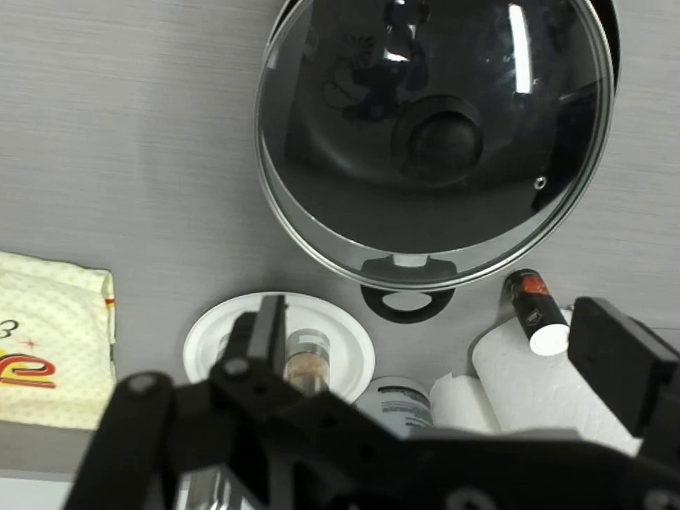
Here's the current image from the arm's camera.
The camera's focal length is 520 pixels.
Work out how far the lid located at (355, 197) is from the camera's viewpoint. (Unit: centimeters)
I'd estimate 40.6 centimeters.
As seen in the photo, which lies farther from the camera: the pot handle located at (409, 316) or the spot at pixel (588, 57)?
My answer is the pot handle located at (409, 316).
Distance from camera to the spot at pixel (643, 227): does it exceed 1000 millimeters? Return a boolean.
False
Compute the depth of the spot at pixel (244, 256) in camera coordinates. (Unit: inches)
Close to 22.6 inches.
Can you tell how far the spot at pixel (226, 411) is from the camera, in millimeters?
110 millimeters.
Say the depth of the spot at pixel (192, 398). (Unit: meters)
Depth: 0.111 meters.
